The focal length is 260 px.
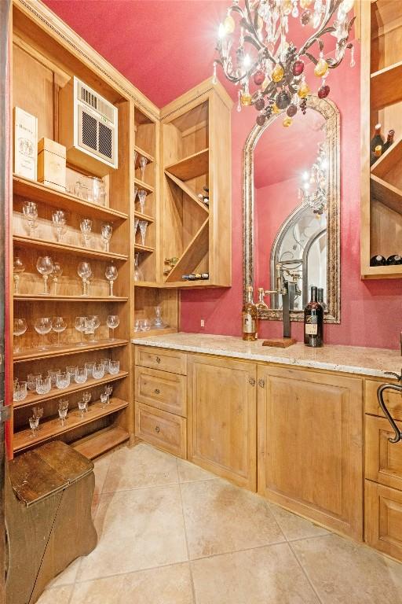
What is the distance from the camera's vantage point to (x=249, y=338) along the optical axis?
2146mm

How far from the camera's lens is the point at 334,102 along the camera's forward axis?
1.94 metres

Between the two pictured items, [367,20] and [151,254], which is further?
[151,254]

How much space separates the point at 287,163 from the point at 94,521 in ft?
9.13

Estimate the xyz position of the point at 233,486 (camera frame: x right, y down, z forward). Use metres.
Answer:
(0.22, 1.24, 1.77)

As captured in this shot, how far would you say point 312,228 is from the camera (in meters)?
2.02

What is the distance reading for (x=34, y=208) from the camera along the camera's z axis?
1.77m

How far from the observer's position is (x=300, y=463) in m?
1.49

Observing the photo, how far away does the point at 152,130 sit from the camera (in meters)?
2.61

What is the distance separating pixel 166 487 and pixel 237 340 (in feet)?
3.74

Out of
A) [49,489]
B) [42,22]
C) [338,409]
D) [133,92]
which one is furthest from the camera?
[133,92]

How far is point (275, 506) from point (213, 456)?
47cm

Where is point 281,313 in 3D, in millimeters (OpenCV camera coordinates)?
(659, 93, 2164)

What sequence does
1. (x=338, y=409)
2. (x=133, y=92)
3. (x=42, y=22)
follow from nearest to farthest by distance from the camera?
(x=338, y=409), (x=42, y=22), (x=133, y=92)

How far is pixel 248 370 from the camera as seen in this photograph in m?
1.66

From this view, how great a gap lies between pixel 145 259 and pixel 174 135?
4.31 feet

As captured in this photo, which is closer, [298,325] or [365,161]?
[365,161]

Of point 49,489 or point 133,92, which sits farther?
point 133,92

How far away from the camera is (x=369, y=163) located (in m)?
1.56

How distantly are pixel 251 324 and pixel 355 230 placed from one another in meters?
1.00

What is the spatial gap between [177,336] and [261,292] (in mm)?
872

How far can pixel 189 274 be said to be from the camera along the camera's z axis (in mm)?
2691

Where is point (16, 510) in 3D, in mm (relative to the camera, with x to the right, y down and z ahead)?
(-713, 801, 1019)
